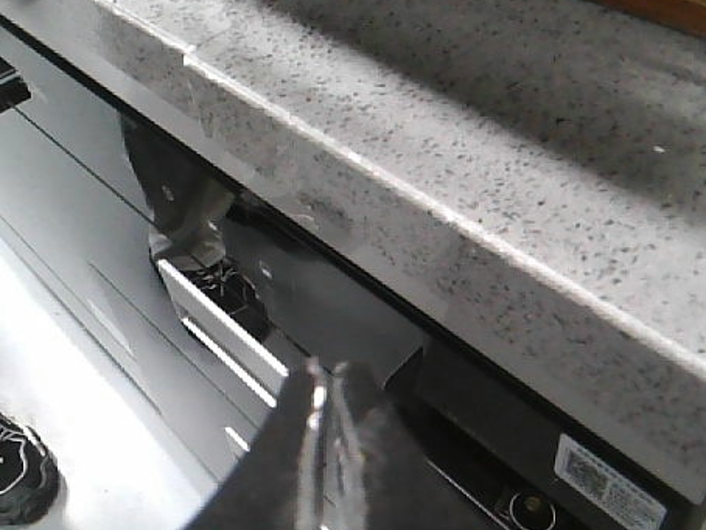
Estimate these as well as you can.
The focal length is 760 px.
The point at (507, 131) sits 9.5 in from the camera.
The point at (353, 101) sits 10.3 in from the camera.
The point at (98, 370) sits 50.3 in from the camera.
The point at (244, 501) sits 3.1 in from the camera.
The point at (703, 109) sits 9.4 in from the camera.
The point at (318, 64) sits 11.0 in from the camera.
